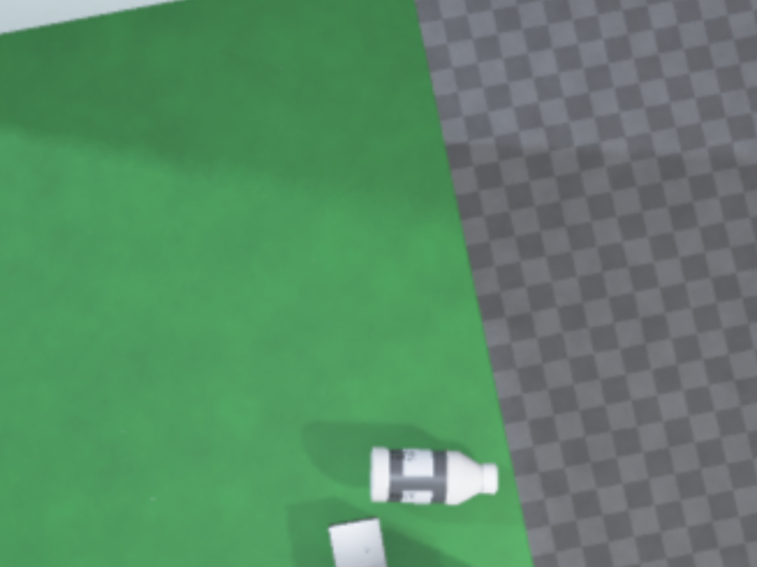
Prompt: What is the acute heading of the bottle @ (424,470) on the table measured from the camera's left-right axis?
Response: 2°

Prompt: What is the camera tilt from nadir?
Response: 9°

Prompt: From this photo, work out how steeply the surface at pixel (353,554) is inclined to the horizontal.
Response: 2°

